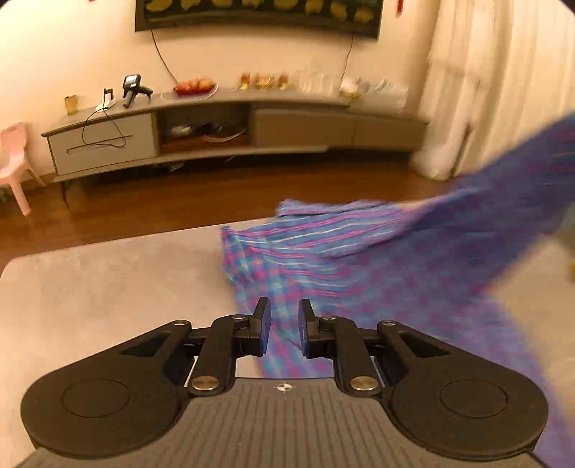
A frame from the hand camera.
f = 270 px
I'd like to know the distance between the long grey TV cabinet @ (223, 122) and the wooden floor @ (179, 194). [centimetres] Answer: About 46.1cm.
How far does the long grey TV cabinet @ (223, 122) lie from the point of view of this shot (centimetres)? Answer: About 132.1cm.
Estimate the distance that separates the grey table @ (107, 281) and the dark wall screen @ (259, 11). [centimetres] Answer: About 142.8cm.
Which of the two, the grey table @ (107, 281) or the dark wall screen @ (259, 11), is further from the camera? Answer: The dark wall screen.
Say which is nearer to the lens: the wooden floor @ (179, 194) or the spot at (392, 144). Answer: The wooden floor @ (179, 194).
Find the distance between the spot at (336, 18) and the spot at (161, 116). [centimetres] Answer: About 110.2cm.
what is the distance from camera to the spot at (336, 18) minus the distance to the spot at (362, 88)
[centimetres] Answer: About -33.8cm.
